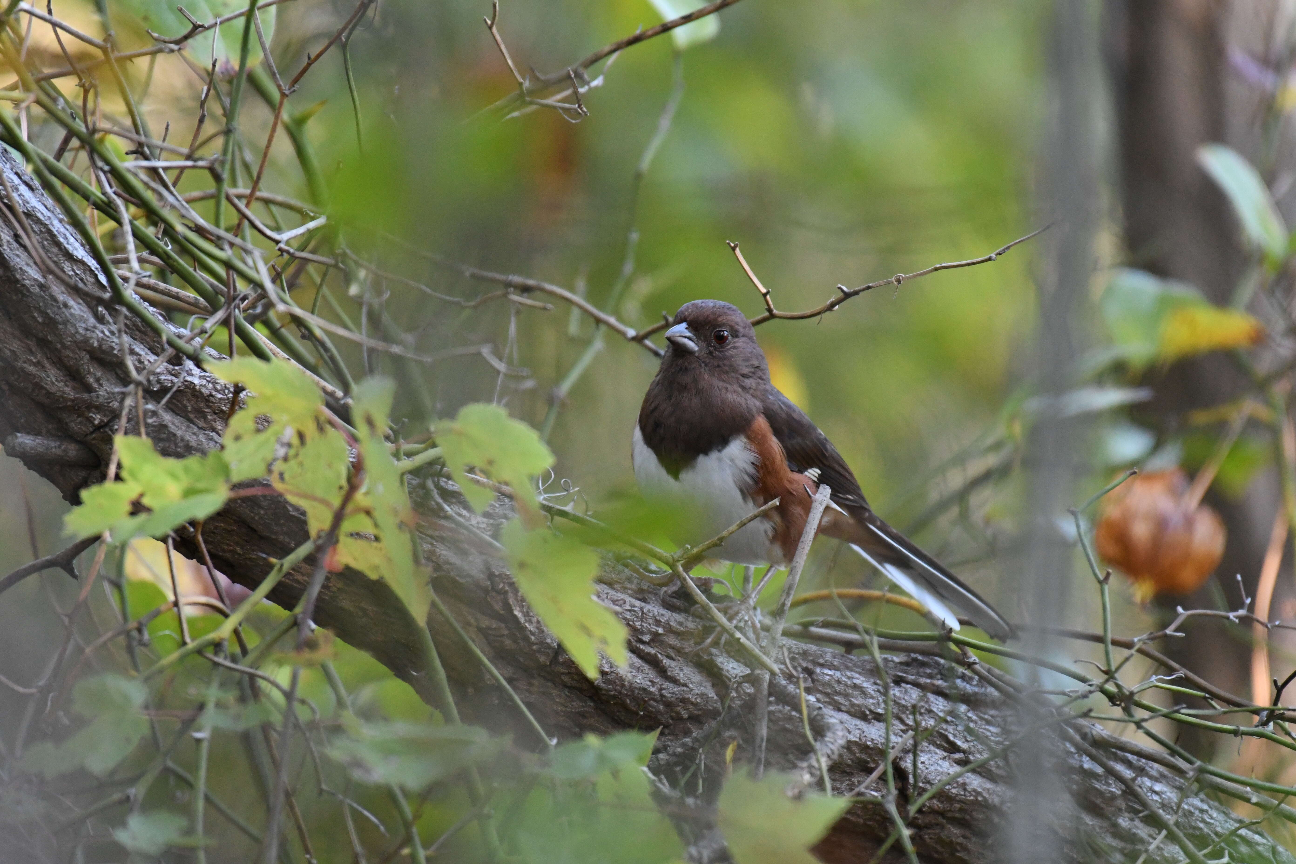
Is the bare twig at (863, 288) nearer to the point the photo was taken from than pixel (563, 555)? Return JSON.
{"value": false}
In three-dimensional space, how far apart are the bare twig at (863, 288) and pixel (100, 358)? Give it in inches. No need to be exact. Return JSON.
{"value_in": 9}
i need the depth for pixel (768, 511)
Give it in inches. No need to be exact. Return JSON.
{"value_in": 23}
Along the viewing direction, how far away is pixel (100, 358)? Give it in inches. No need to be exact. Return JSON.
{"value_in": 16}
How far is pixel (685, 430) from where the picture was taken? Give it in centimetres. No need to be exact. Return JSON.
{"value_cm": 59}
